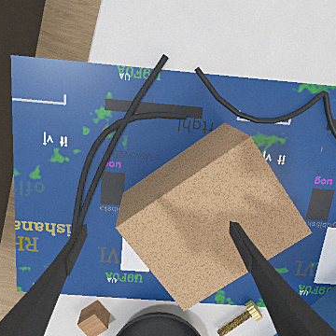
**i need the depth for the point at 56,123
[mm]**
345

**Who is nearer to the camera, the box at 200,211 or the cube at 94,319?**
box

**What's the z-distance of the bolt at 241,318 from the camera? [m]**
0.406

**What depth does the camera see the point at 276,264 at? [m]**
0.407

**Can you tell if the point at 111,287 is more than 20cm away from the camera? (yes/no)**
Yes.

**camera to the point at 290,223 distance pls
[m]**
0.288

